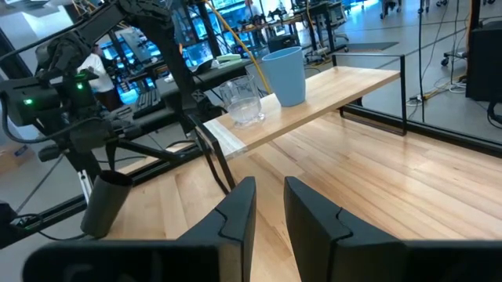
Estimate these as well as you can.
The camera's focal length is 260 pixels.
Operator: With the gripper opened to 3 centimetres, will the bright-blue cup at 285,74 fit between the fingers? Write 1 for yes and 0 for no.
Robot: 0
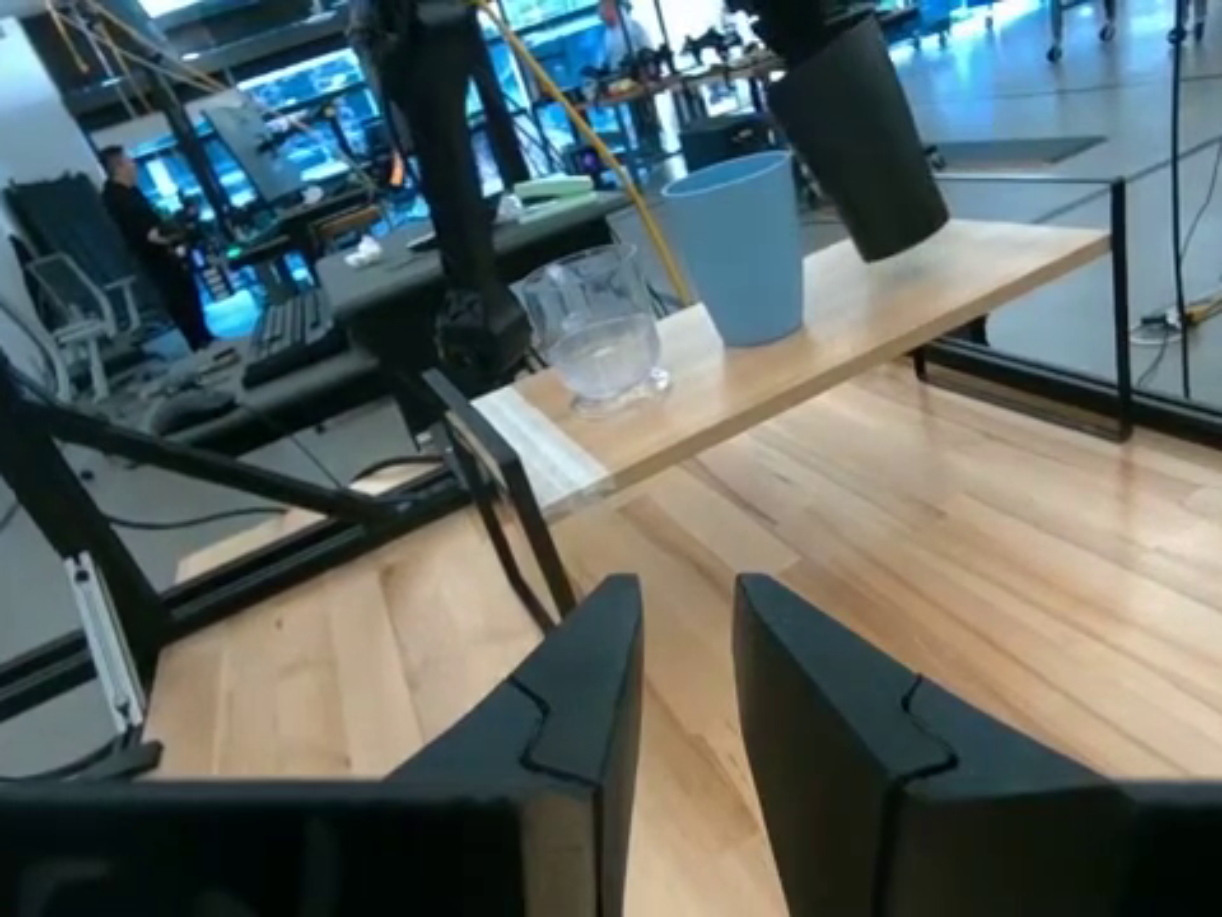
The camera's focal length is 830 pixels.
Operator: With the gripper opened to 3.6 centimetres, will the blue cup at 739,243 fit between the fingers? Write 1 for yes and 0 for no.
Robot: 0
